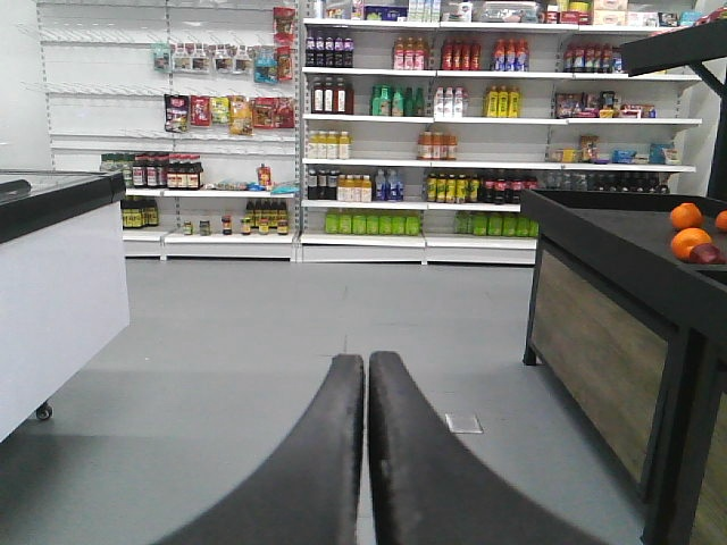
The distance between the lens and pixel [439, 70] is 3.8 metres.
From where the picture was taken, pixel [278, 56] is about 3.9 metres away.
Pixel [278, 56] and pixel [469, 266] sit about 2.0 metres from each other.
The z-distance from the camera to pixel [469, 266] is 3.9 metres.
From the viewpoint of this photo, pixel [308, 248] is 3.9 metres away.
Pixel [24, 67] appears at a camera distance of 3.8 metres.
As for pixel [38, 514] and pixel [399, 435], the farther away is pixel [38, 514].
